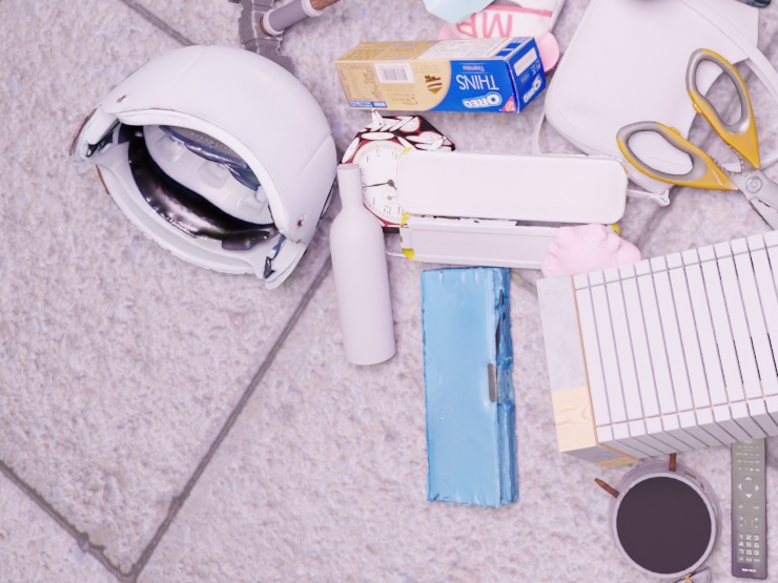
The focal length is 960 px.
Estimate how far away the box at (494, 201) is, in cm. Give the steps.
Endpoints: (398, 203), (625, 210)
Actual size: about 20.9 cm
Size in pixels = sqrt((625 - 398)^2 + (210 - 203)^2) = 227 px
Distance = focal length * actual size / size in pixels = 960 * 20.9 / 227 = 88.4 cm
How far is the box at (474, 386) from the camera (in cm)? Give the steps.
Endpoints: (465, 267), (473, 505)
Actual size: about 23.2 cm
Size in pixels = sqrt((473 - 465)^2 + (505 - 267)^2) = 238 px
Distance = focal length * actual size / size in pixels = 960 * 23.2 / 238 = 93.6 cm
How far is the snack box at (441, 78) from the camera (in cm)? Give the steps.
Endpoints: (340, 82), (545, 74)
Actual size: about 19.4 cm
Size in pixels = sqrt((545 - 340)^2 + (82 - 74)^2) = 205 px
Distance = focal length * actual size / size in pixels = 960 * 19.4 / 205 = 90.8 cm
